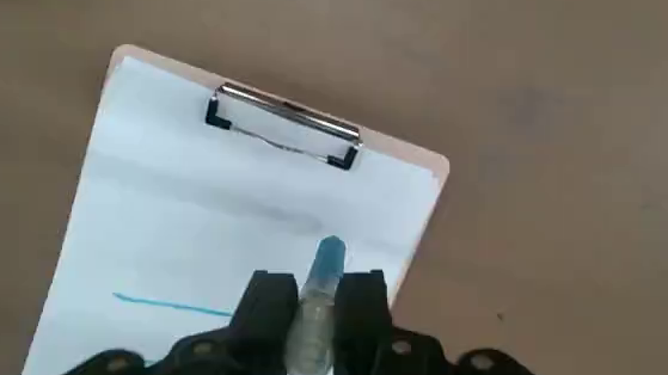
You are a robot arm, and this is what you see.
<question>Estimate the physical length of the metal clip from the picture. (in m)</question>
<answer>0.098 meters end to end.</answer>
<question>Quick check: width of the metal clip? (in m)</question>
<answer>Around 0.028 meters across.</answer>
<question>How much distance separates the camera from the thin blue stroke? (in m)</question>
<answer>About 0.309 meters from the camera.</answer>
